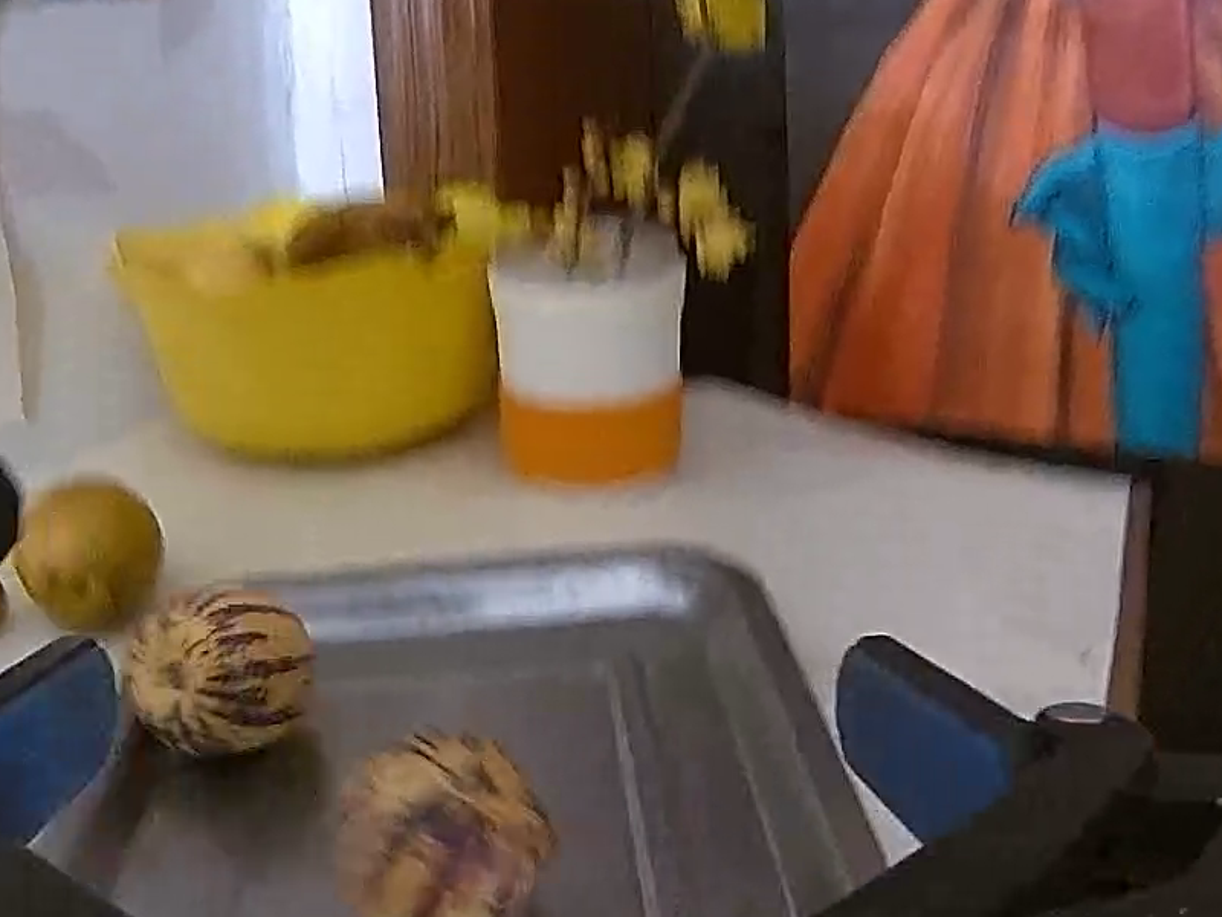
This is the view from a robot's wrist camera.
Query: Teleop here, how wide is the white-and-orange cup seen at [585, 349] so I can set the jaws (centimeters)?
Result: It's about 7.3 centimeters across.
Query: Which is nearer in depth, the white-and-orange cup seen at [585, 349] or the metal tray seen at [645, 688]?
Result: The metal tray is nearer the lens.
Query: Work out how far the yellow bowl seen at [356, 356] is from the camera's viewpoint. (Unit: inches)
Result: Roughly 18.9 inches from the viewpoint.
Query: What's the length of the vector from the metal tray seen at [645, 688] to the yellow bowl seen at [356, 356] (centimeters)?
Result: Close to 21.0 centimeters.
